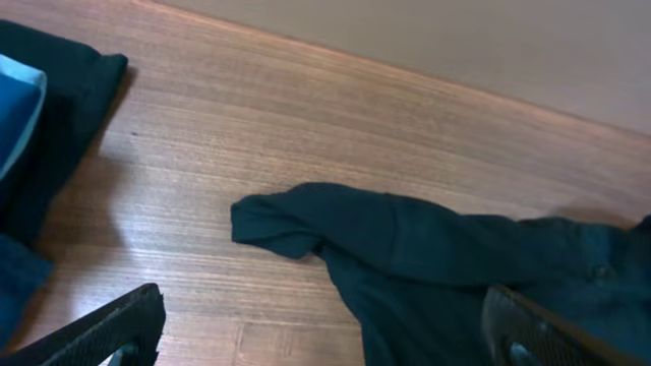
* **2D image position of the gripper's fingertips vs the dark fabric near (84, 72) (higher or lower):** Lower
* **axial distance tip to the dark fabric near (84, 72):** 0.215 m
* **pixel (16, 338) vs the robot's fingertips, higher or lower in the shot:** Lower
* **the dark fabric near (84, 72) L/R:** Left
